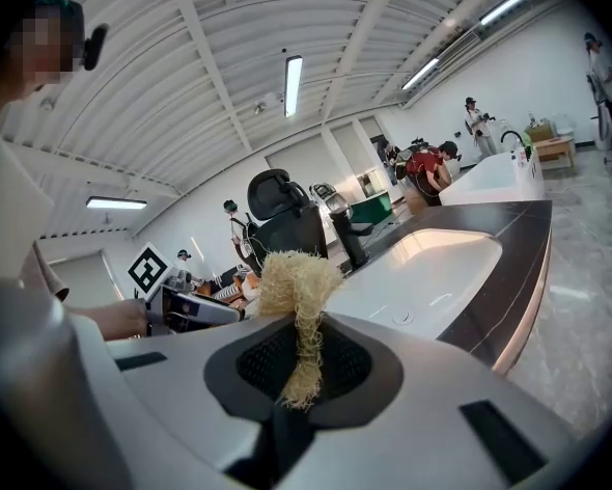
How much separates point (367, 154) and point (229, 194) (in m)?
3.581

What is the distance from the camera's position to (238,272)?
10.304 ft

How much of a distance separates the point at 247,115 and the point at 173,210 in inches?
109.45

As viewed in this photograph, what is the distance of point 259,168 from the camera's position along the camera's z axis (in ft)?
10.708

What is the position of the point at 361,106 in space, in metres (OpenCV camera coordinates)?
(1.431, -3.609, 3.087)

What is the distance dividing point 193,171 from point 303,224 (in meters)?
3.528

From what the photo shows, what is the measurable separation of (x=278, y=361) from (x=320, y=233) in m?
0.749

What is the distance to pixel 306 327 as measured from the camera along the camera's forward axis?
9.6 centimetres

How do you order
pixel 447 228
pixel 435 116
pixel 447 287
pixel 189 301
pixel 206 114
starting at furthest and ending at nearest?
pixel 435 116
pixel 206 114
pixel 447 228
pixel 447 287
pixel 189 301

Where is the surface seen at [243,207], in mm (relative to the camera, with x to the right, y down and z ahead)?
(-1413, -836, 3332)

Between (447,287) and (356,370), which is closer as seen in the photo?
(356,370)

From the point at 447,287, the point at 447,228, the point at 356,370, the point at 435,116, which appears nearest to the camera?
the point at 356,370

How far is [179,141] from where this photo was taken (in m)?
1.768

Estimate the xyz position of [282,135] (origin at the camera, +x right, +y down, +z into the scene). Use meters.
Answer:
(-0.553, -2.484, 3.090)

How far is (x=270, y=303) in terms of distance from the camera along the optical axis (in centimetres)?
10.4

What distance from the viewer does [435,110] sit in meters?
2.414

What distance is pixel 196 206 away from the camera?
3.190 metres

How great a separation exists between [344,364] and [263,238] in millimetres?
440

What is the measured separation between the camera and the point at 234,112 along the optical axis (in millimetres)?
1697

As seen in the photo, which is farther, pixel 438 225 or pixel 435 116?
pixel 435 116

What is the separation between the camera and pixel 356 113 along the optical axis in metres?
3.291

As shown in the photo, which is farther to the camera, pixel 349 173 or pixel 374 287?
pixel 349 173

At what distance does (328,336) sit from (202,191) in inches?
161.92
